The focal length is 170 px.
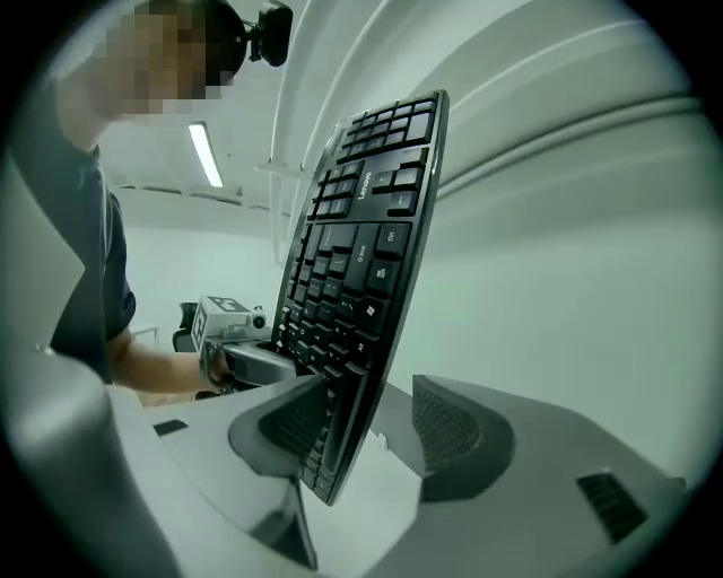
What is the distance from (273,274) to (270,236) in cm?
62.7

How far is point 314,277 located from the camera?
0.139 m

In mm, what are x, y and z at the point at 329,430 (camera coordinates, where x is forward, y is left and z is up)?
(102, 23, -103)

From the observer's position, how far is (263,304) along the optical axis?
224.5 centimetres

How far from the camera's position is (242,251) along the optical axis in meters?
2.196

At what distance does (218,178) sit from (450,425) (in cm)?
296.6

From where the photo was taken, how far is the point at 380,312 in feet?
0.338

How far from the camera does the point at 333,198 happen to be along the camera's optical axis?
0.430 ft

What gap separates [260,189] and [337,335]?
2.817 metres

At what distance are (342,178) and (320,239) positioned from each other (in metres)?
0.055

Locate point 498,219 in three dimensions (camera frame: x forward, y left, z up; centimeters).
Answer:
(46.4, -47.1, 23.7)

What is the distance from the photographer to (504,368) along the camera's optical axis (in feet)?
1.264

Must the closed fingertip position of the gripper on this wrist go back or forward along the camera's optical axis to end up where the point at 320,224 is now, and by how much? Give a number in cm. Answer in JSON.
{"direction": "forward", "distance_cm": 2.8}

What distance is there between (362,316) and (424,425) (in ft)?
0.268

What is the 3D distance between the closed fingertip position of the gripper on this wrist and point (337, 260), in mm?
76

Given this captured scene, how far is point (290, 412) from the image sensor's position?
6.9 centimetres

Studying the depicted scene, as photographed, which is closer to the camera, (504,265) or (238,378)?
(238,378)

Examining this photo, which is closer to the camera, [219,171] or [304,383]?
[304,383]

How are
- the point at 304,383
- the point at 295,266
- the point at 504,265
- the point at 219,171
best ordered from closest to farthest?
the point at 304,383, the point at 295,266, the point at 504,265, the point at 219,171

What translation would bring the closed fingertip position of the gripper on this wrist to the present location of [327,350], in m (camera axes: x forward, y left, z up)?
(0.003, 0.015, 0.012)

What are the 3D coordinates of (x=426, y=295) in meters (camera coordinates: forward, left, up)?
(0.720, -0.290, -0.027)

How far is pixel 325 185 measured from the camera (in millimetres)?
141

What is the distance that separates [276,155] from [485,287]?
46.59 inches

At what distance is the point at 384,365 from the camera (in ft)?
0.327

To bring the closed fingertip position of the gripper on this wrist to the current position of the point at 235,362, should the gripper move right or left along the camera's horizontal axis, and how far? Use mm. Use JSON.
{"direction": "left", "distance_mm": 107}

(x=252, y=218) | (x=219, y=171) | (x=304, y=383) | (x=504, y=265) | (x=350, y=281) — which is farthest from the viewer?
(x=252, y=218)
